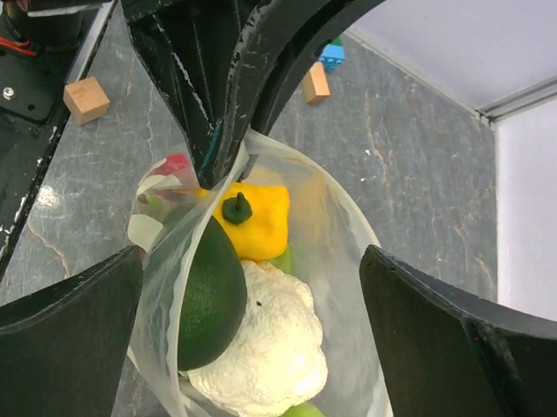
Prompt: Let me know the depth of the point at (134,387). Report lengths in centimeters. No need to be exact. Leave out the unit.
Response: 34

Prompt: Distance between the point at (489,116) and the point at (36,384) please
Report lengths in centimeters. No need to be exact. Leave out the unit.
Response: 91

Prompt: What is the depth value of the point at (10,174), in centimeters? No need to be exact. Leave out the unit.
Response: 32

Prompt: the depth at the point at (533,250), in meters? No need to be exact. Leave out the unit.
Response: 0.67

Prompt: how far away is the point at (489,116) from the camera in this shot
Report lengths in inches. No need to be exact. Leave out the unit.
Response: 32

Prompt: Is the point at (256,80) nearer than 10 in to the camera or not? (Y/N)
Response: Y

